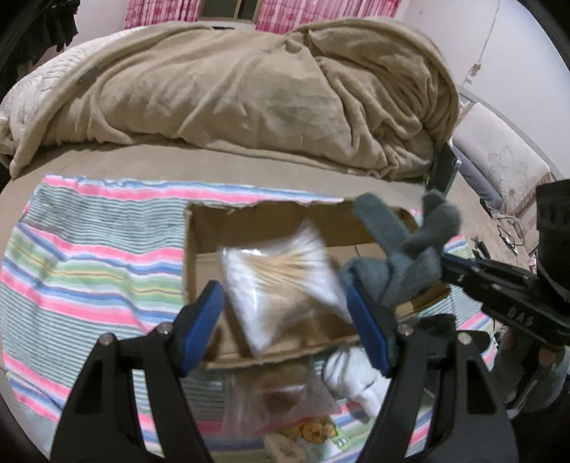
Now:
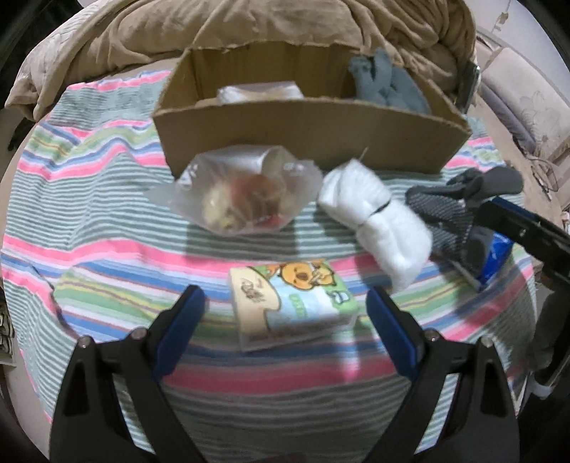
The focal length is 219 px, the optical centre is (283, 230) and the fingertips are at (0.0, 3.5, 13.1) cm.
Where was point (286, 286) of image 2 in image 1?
[308, 443]
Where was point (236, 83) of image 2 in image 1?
[239, 240]
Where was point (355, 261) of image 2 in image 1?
[346, 406]
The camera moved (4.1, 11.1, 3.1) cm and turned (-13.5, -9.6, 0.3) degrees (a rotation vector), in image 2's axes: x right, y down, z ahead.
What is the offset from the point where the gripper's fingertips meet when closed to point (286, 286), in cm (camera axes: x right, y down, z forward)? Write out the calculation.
In image 1: (308, 443)
Lens distortion: too large to triangulate
Depth by eye ≈ 11.1 cm
Right of the camera = (x - centre x) · depth / focal length = (286 - 283) · 11.1 / 219 = 0.2 cm
Down from the camera = (y - centre y) · depth / focal length = (286 - 230) · 11.1 / 219 = 2.8 cm
Offset = (right, down, depth) - fingertips = (0.2, 2.8, 11.1) - (0.0, 3.5, 13.1) = (0.2, -0.7, -2.0) cm
If I closed now, would that point be between the fingertips? maybe
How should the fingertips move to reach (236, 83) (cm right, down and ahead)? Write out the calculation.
In image 1: (239, 240)
Lens distortion: too large to triangulate
Depth by eye ≈ 18.5 cm
Right of the camera ≈ -4.8 cm
Down from the camera ≈ -15.1 cm
Offset = (right, down, depth) - fingertips = (-4.8, -15.1, 18.5) - (0.0, 3.5, 13.1) = (-4.8, -18.6, 5.4) cm
If I closed now, would that point be between the fingertips? no
